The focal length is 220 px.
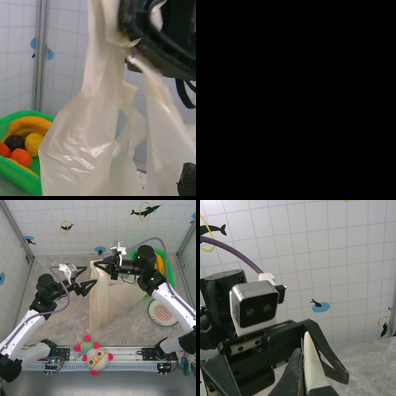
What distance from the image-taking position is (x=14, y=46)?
75.3 centimetres

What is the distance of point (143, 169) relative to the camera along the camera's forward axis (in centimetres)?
72.1

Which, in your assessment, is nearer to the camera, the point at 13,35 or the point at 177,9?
the point at 177,9

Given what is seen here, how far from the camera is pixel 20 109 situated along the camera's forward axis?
0.88 m

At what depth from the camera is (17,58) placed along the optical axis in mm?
785

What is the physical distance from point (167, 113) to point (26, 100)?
0.86 meters

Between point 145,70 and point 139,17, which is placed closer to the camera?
point 139,17

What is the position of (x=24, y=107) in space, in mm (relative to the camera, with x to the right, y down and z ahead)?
(-312, 43, 905)

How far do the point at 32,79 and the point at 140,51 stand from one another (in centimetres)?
85.8

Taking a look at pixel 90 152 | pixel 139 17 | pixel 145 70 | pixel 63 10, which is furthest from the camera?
pixel 63 10

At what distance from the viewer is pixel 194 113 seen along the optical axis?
73.0 cm

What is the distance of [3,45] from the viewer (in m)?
0.70

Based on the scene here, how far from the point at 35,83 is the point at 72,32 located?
0.27 m

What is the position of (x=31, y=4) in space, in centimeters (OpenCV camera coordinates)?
(-24.1, -33.9, 77.4)

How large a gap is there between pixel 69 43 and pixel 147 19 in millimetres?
775

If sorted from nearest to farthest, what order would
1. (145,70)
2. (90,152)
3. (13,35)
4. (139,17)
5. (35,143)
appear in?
(139,17) < (145,70) < (90,152) < (35,143) < (13,35)

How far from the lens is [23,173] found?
0.48 metres

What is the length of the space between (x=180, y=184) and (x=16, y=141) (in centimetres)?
61.8

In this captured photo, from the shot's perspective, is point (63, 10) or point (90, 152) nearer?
point (90, 152)

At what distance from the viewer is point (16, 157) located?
579mm

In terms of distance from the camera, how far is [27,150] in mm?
645

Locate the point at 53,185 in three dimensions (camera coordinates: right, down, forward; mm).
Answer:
(-28, 56, 137)

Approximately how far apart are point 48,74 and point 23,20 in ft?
0.79
